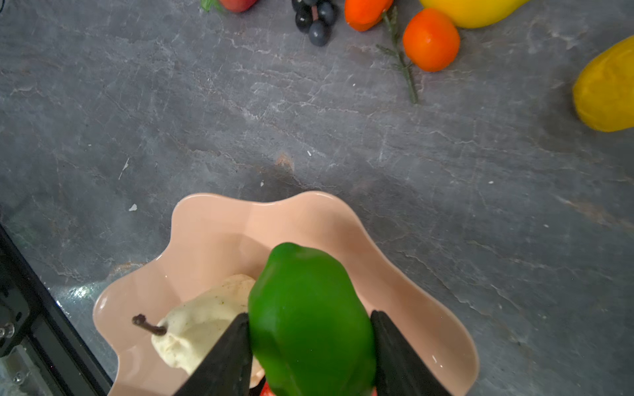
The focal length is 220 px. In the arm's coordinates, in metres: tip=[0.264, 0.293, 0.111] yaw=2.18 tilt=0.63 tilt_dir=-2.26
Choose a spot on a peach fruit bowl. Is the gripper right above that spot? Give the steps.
Peach fruit bowl: pixel (228, 233)
Where the gripper would land: (307, 322)
Error right in the picture ≈ -0.076 m
Error up in the picture ≈ 0.035 m
Picture right, in the arm's axes = (cos(yaw), sin(yaw)) = (cos(2.18), sin(2.18)) = (-0.572, 0.820)
Picture up, in the arm's axes = (-sin(yaw), cos(yaw)) = (-0.820, -0.572)
Move = error right × picture right + error up × picture up = -0.076 × (-0.572, 0.820) + 0.035 × (-0.820, -0.572) = (0.015, -0.082) m
Goal = tip + move = (0.264, 0.293) + (0.015, -0.082) = (0.279, 0.211) m
Length of the move = √(0.015² + (-0.082)²) = 0.083 m
Lined up (within 0.02 m)? 0.083 ≥ 0.02, so no
